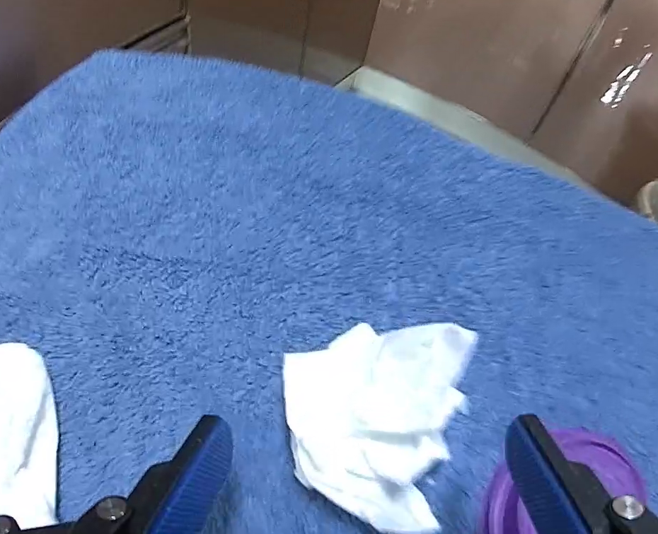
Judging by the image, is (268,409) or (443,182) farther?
(443,182)

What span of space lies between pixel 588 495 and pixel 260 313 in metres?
0.135

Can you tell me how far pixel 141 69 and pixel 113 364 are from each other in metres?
0.205

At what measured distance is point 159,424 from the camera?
5.64 inches

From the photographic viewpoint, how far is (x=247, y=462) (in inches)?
5.52

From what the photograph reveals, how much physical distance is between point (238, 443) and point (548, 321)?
0.153m

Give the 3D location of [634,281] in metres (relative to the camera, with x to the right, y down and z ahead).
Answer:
(0.185, 0.006, 0.218)

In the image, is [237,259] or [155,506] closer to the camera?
[155,506]

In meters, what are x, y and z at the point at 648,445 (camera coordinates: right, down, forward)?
(0.158, 0.087, 0.159)

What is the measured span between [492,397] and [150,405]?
137 mm

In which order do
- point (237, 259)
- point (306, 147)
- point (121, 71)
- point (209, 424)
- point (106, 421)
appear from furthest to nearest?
point (121, 71), point (306, 147), point (237, 259), point (106, 421), point (209, 424)

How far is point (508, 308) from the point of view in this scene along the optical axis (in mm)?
192

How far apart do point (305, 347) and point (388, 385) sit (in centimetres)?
4.4

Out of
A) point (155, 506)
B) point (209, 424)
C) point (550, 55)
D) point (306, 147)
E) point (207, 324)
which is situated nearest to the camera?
point (155, 506)

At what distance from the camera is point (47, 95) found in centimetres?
23.8

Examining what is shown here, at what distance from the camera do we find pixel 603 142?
79.4 centimetres

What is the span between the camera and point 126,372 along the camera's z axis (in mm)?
152

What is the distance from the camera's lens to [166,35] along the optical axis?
1.294 feet

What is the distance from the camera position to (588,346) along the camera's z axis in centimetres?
18.6

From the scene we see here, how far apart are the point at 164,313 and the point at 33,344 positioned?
0.062 meters

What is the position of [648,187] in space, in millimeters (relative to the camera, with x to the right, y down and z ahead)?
(564, -157, 616)

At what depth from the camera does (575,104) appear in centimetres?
77.2

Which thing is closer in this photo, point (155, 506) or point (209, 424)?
point (155, 506)
